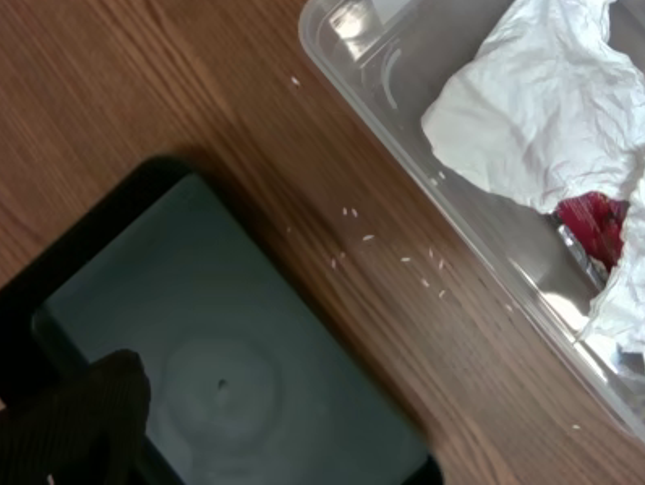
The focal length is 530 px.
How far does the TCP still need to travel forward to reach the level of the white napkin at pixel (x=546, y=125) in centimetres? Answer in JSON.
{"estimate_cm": 22.1}
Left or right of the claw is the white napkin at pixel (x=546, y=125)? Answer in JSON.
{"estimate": "right"}
